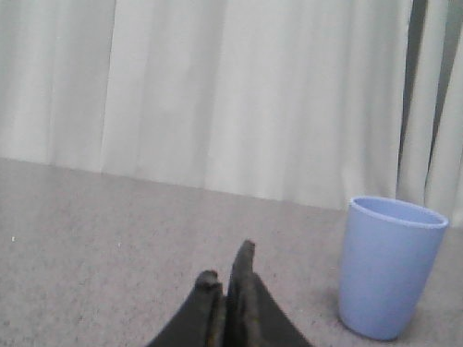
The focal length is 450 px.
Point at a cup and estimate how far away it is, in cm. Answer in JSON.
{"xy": [394, 235], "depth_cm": 34.9}
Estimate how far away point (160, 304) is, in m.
0.384
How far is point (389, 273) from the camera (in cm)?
35.9
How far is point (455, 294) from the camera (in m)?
0.511
